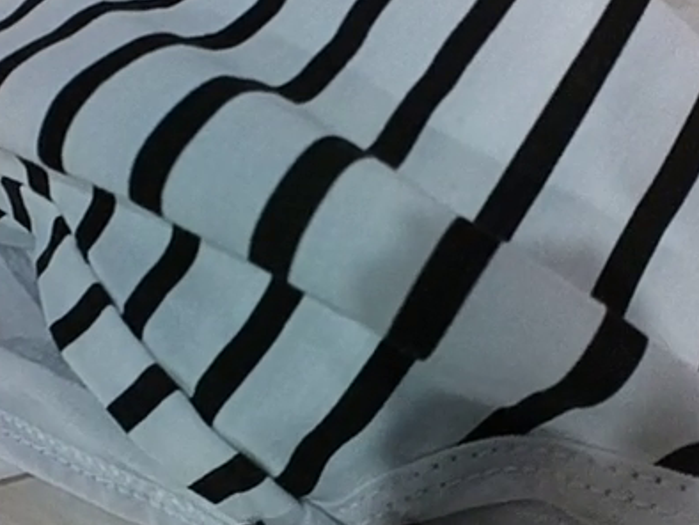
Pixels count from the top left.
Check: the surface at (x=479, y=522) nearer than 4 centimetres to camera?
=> No.
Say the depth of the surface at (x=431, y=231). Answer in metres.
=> 0.078 metres.
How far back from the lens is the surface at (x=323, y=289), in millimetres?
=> 81 millimetres.
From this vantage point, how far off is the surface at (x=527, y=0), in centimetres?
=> 9.1 centimetres.
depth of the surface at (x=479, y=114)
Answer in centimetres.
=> 9.3 centimetres.
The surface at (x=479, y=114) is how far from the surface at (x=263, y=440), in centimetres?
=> 6.4 centimetres.
